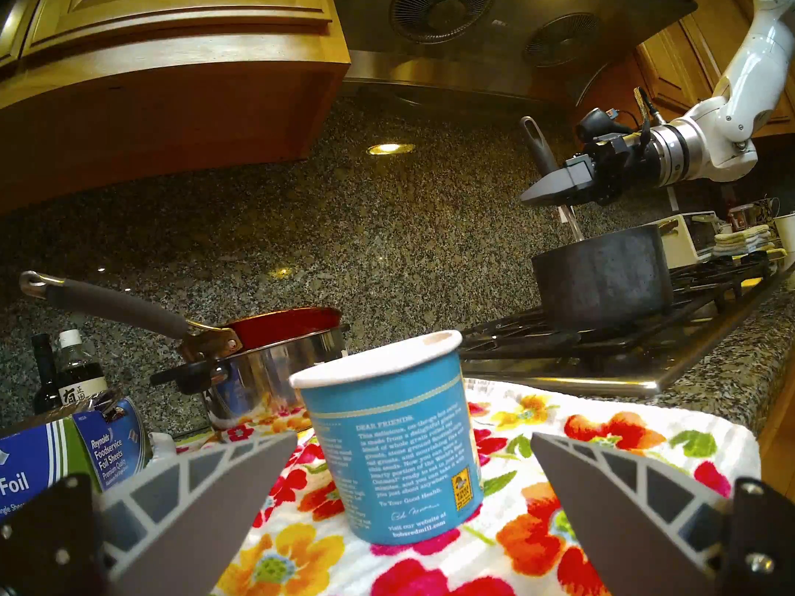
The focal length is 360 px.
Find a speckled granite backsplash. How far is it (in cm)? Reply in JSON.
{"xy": [417, 241], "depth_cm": 81.2}
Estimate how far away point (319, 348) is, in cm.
41.5
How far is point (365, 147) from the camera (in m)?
0.761
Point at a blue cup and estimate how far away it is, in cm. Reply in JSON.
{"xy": [388, 409], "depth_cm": 14.2}
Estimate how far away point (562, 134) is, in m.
1.076
